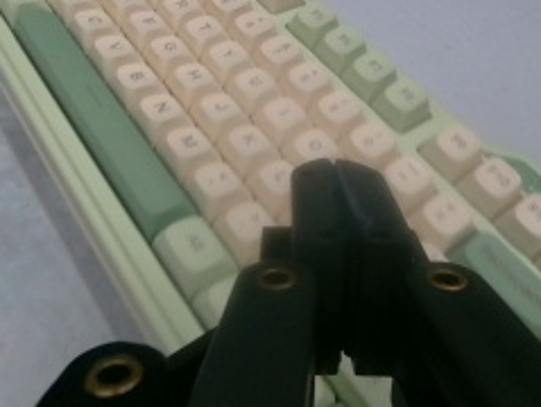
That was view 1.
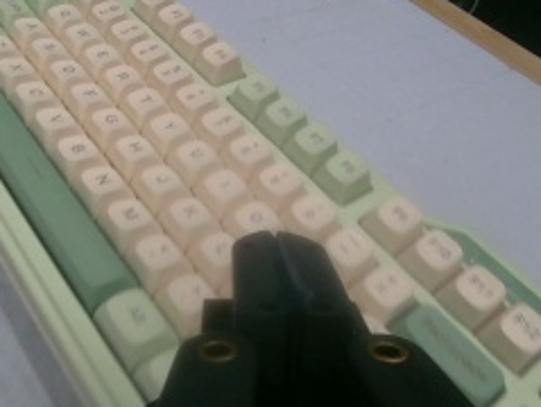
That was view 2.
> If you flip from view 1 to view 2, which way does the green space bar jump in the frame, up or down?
Down
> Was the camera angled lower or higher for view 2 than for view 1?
Higher
